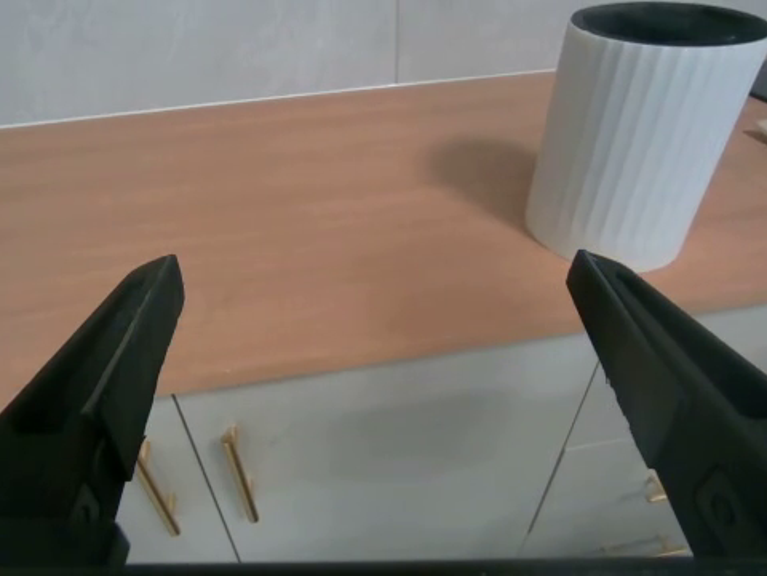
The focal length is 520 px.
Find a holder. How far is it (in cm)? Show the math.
Location: (643, 130)
Edge pixels: (549, 111), (722, 149)
Size in pixels = √((722 − 549)² + (149 − 111)²) = 177 px
True size ≈ 13.7 cm
Depth = focal length × true size / size in pixels = 520 × 13.7 / 177 = 40.2 cm
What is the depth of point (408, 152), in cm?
67.2
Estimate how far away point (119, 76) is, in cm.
79.0
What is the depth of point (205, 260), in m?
0.507
